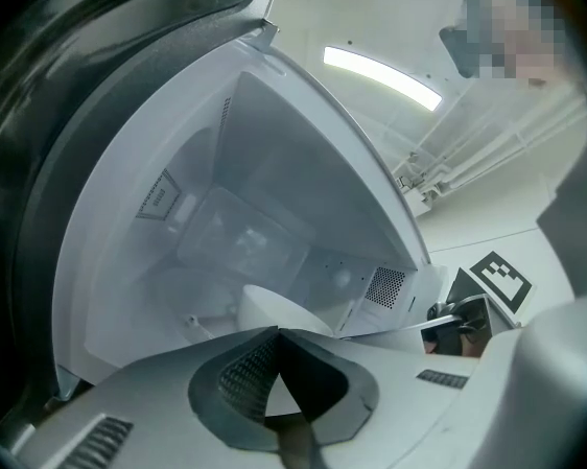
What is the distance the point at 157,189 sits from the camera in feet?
0.402

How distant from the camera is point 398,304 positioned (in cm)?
18.3

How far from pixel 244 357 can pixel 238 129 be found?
0.156 meters

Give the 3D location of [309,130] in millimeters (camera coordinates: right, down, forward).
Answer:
(11, -65, 89)

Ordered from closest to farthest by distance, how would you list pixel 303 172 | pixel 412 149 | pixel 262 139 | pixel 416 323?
pixel 262 139, pixel 303 172, pixel 416 323, pixel 412 149

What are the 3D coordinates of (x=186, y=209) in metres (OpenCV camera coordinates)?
(-0.185, -0.047, 0.239)

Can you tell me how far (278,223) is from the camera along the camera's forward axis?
35.8cm

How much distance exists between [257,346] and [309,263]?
0.310 meters

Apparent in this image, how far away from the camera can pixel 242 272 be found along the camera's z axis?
0.337 meters

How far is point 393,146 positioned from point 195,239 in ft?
9.892

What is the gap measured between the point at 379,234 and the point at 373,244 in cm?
3.8

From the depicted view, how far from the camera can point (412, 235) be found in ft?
0.521

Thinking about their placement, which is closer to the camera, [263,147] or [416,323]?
[263,147]

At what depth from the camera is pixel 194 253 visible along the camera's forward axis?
10.97 inches

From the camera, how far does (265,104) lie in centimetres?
8.1

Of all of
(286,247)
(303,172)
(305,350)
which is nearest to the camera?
(305,350)

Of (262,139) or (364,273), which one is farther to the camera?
(364,273)

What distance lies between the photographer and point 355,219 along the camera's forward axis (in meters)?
0.166

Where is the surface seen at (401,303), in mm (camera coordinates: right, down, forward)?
(148, 90, 181)

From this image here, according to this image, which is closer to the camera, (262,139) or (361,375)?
(361,375)

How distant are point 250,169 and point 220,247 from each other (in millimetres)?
194

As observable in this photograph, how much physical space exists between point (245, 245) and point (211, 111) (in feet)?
0.946

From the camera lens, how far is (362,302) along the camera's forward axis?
0.731ft
